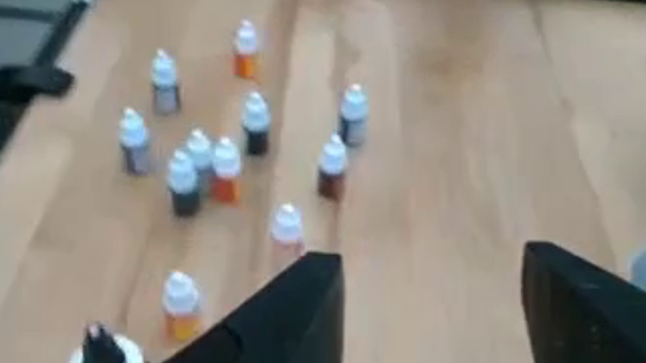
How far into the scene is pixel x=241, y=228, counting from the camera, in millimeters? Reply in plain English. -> From the lens, pixel x=241, y=228 is about 434 millimeters away.
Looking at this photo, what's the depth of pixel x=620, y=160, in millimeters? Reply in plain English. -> The range from the camera to pixel x=620, y=160 is 506 millimeters.
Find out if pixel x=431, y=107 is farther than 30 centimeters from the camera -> yes
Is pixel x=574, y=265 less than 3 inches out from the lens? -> no
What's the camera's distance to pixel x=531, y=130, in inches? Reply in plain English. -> From where the picture was taken, pixel x=531, y=130 is about 21 inches away.
